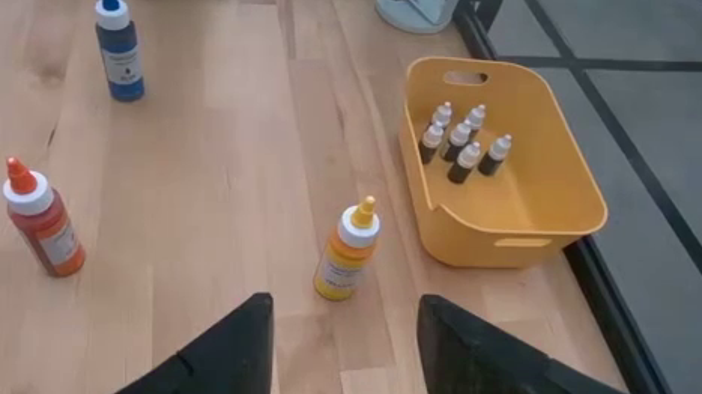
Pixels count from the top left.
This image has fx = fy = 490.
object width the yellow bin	15.0 cm.
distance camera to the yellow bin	47.5 cm.
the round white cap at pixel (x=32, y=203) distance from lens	31.4 cm.
